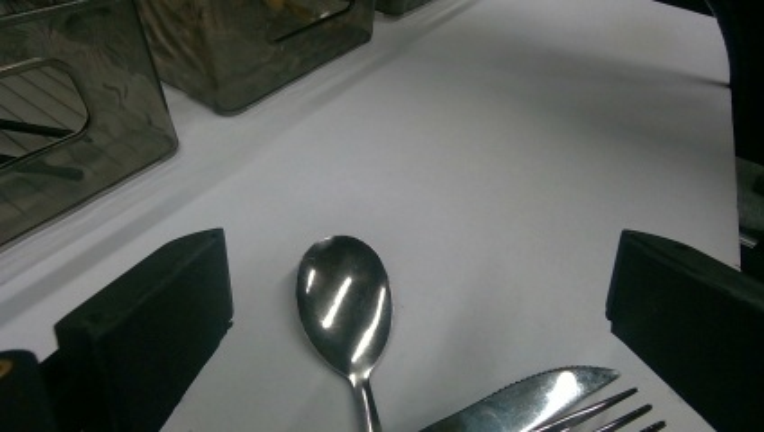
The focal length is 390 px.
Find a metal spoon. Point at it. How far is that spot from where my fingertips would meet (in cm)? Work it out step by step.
Where the fingertips would meet: pixel (415, 242), depth: about 11.4 cm
Metal spoon: pixel (345, 301), depth: about 14.2 cm
Forward = object depth - fingertip depth = 14.2 - 11.4 = 2.8 cm
Right of the fingertips: about -2.3 cm
Down from the fingertips: about 2.3 cm
Total distance = sqrt(forward^2 + right^2 + down^2) = sqrt(2.8^2 + (-2.3)^2 + 2.3^2) = 4.3 cm
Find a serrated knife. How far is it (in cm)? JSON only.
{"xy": [530, 396], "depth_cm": 13.3}
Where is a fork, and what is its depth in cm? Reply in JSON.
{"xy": [588, 411], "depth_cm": 13.2}
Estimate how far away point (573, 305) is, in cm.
16.4
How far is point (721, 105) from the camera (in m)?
0.302
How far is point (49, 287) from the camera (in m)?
0.143
